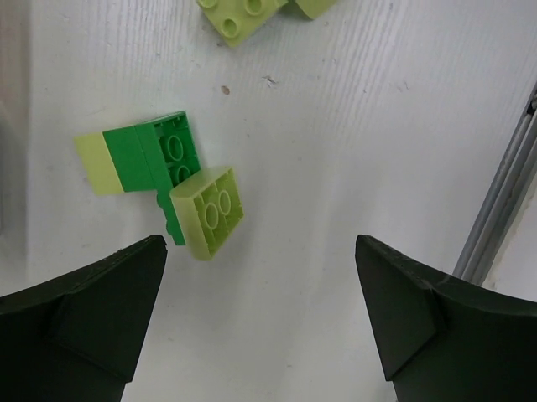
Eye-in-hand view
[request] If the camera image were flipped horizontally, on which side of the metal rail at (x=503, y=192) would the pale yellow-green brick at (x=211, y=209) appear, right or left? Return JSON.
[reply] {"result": "right"}
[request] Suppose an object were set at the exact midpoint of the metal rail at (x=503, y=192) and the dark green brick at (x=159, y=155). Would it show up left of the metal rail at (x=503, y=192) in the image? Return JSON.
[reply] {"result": "yes"}
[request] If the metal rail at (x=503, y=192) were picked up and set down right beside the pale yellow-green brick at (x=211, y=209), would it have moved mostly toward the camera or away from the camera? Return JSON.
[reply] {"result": "toward the camera"}
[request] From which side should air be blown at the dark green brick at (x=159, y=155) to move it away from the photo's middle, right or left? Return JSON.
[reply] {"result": "right"}
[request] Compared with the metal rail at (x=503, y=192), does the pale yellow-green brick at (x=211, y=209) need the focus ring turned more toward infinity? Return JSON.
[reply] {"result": "no"}
